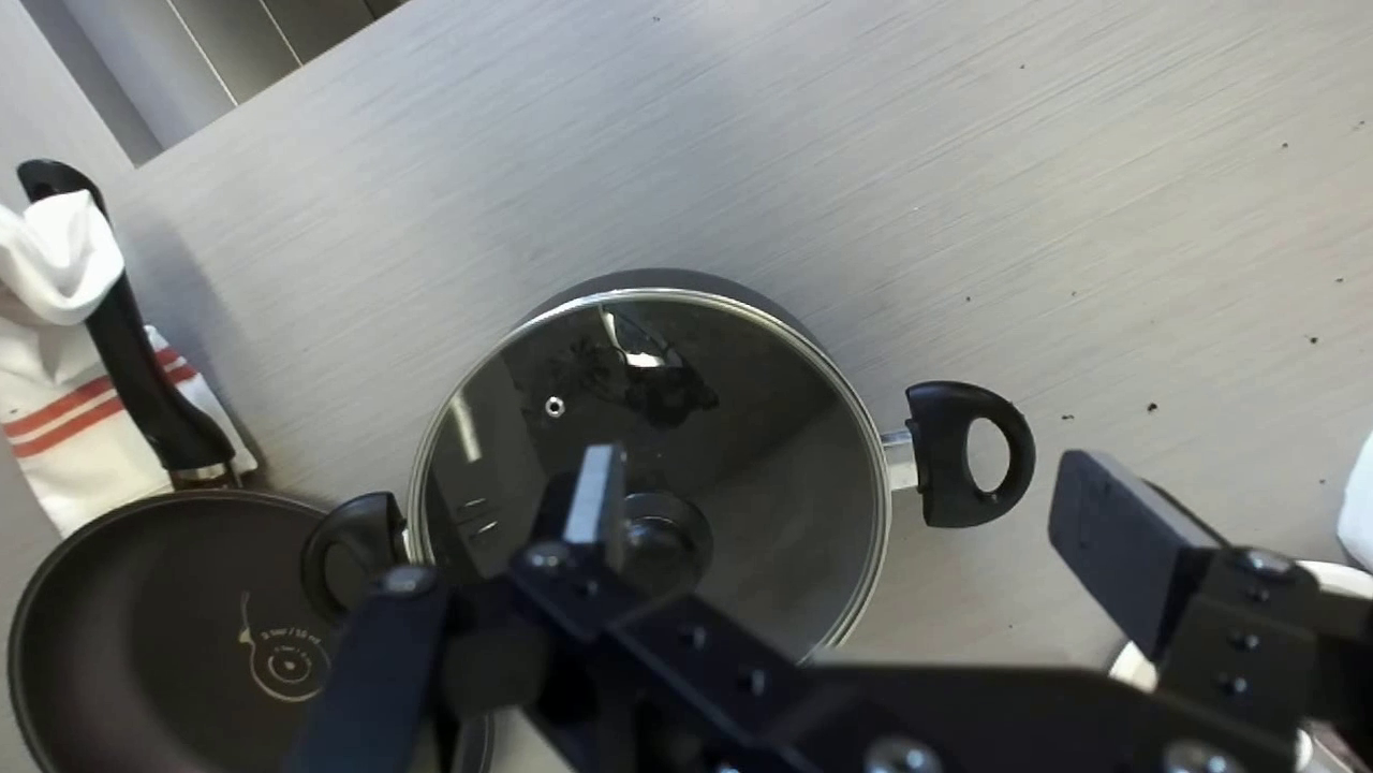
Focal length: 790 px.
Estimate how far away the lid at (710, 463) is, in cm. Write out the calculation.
Physical size ≈ 23.1 cm
Edges: (452, 396), (887, 510)
Apparent size = √((887 − 452)² + (510 − 396)²) = 450 px
Depth = focal length × physical size ÷ apparent size = 790 × 23.1 ÷ 450 = 40.6 cm
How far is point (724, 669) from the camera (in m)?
0.087
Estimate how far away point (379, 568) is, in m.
0.426
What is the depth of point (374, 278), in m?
0.485
